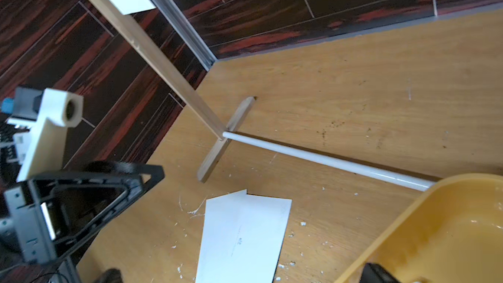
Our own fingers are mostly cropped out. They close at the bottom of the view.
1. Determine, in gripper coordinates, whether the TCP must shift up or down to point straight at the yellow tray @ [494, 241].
It's down.
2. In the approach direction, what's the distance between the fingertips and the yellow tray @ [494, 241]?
10.9cm from the fingertips.
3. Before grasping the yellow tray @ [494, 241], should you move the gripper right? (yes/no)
yes
